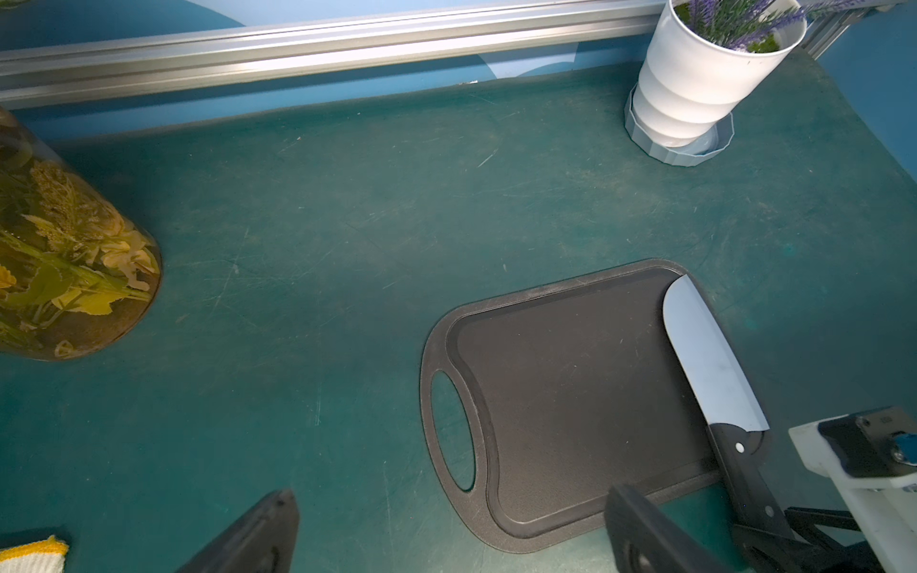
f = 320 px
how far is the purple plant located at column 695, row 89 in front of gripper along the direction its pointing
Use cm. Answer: 31.3 cm
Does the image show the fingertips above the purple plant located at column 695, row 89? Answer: no
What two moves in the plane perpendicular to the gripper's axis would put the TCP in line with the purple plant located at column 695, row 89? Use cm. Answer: right by 24.2 cm, up by 12.2 cm
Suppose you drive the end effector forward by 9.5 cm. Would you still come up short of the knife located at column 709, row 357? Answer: yes
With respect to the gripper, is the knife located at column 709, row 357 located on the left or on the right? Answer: right
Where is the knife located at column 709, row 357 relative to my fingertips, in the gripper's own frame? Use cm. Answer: right by 24.6 cm, down by 9.4 cm, forward by 18.9 cm
